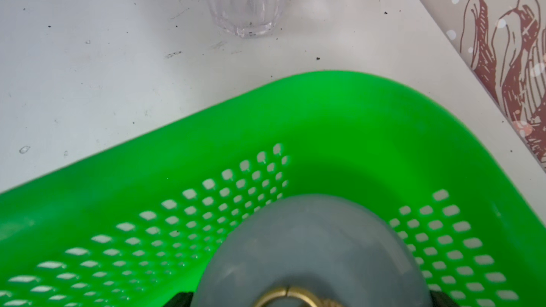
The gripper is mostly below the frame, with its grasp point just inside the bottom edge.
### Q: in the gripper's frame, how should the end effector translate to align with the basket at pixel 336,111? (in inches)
0.4 right / 2.3 up

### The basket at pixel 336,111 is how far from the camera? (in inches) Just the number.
3.9

